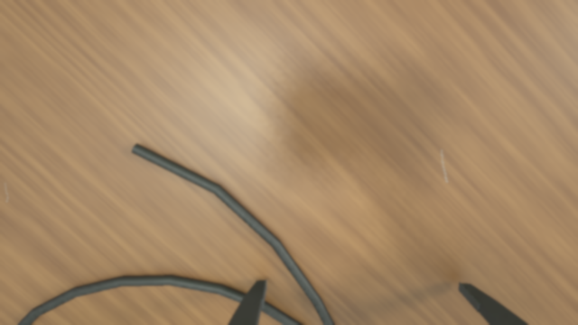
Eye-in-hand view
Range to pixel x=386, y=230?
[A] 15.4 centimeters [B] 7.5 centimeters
[A] 15.4 centimeters
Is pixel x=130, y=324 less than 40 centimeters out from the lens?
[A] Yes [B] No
[A] Yes
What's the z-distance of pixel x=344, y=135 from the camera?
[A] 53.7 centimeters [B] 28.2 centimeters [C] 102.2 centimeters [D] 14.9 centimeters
[D] 14.9 centimeters
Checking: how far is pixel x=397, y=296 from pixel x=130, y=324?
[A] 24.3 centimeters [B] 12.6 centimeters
[B] 12.6 centimeters
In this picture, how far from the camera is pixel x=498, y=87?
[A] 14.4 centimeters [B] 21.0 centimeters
[A] 14.4 centimeters
